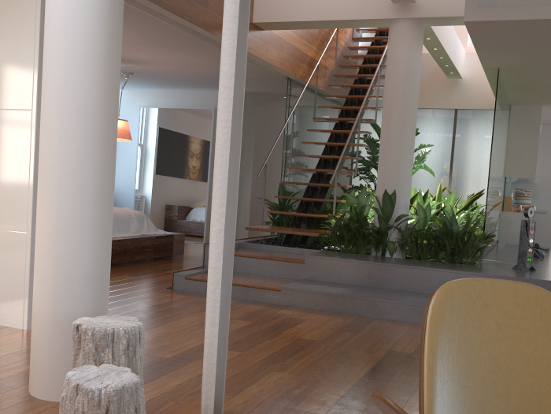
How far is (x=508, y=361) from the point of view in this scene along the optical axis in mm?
2013

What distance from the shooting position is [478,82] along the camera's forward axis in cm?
1047

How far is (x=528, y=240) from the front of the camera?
6199mm

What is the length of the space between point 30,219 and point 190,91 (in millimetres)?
7046

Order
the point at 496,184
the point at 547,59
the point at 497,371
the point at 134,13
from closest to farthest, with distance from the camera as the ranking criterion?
the point at 497,371, the point at 134,13, the point at 547,59, the point at 496,184

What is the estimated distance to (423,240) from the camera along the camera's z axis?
21.3ft

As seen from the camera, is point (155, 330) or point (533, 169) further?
point (533, 169)

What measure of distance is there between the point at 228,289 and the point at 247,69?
604 centimetres

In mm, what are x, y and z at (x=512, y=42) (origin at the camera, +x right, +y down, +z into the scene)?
(1938, -1348, 5897)

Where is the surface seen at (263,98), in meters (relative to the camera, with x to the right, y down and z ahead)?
(-0.20, -1.75, 11.33)

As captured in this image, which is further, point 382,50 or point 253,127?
point 253,127

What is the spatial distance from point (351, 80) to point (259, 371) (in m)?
7.82

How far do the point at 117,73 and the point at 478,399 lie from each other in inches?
77.3

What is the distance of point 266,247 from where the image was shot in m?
6.98

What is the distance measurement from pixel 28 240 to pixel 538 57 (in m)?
4.76

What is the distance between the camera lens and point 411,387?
354cm

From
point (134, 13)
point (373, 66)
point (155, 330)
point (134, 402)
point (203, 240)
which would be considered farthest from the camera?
point (203, 240)

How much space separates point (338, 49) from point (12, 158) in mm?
6623

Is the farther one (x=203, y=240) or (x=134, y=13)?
(x=203, y=240)

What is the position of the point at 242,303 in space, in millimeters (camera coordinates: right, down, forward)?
(-272, 784, 5619)

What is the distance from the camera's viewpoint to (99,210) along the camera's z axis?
294 centimetres

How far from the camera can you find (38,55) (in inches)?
162

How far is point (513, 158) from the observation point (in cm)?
976
